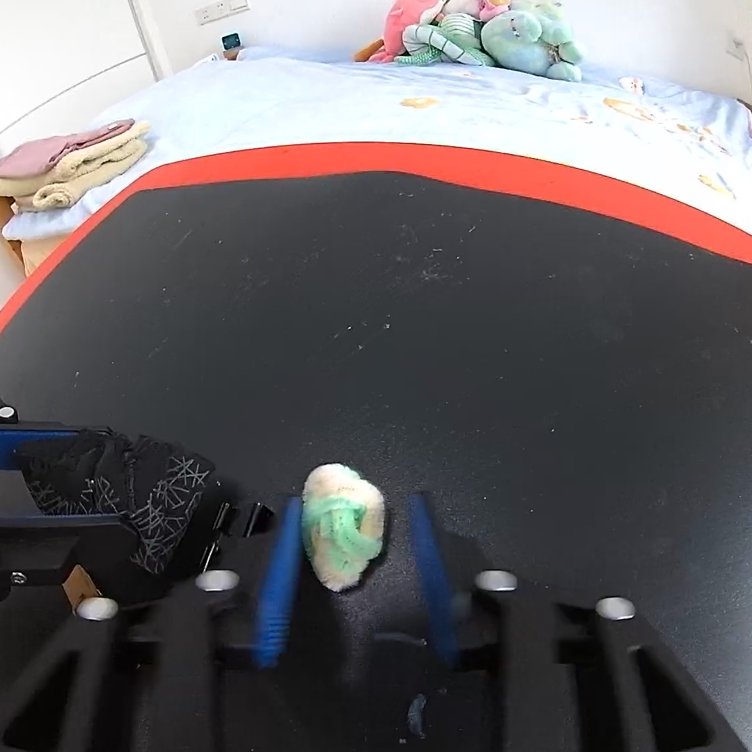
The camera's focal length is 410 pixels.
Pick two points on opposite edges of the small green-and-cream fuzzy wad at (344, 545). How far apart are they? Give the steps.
Physical size ≈ 3.9 cm
Edges: (344, 465), (344, 590)
Size in the image = 590 − 465 = 125 px
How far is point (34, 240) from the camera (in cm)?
60.6
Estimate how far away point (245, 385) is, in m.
0.168
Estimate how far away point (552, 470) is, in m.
0.127
